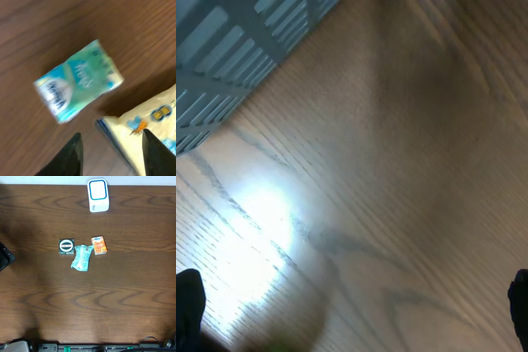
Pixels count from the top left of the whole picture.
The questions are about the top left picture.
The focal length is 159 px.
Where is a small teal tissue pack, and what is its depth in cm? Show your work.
Position in the image: (78, 80)
Edge pixels: (46, 105), (111, 59)
Span in the image = sqrt((111 - 46)^2 + (105 - 59)^2) = 80 px
Real span: about 7.6 cm
Depth = focal length * real span / span in the image = 159 * 7.6 / 80 = 15.1 cm
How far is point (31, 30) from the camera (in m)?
0.184
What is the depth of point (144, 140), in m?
0.087
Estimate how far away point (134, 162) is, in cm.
14.2
